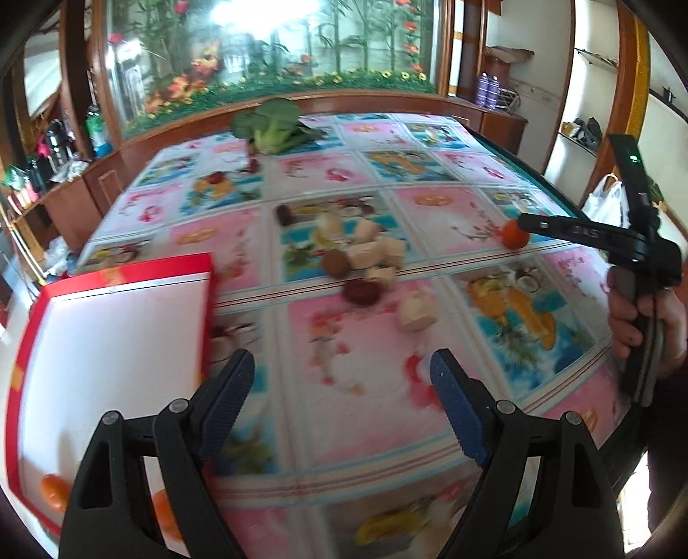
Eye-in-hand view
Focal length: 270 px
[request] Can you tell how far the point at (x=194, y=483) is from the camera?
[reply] About 4.0 cm
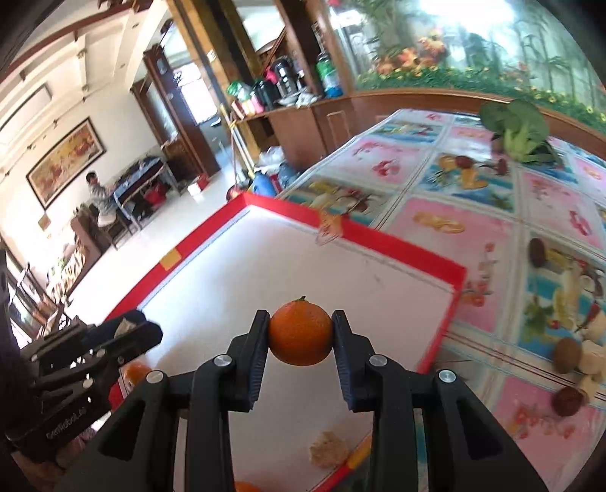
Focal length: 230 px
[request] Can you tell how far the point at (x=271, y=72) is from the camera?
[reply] About 139.3 cm
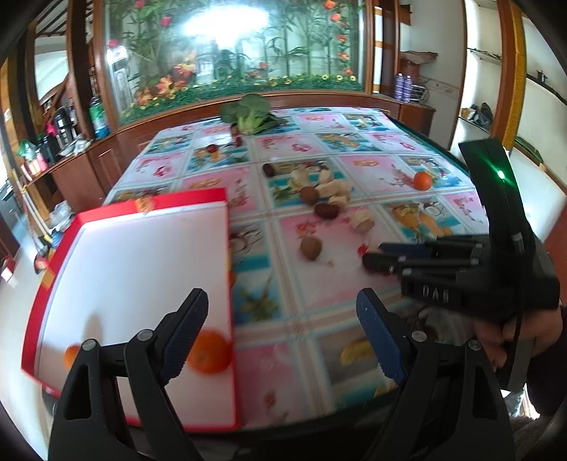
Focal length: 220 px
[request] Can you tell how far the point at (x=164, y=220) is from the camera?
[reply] About 26.3 cm
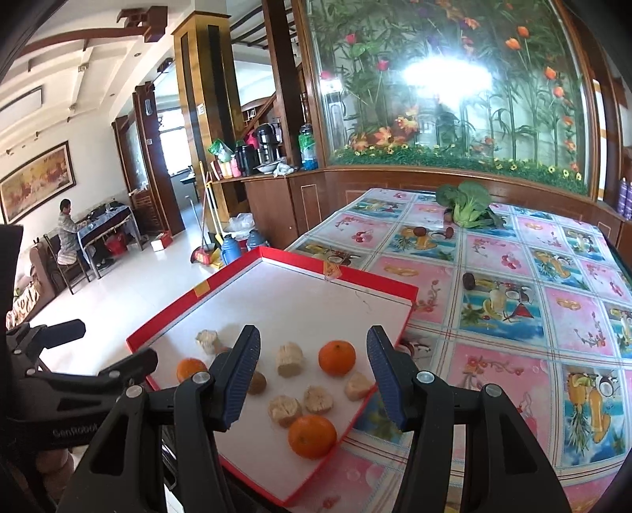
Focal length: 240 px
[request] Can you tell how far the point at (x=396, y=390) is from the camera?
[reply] About 6.9 cm
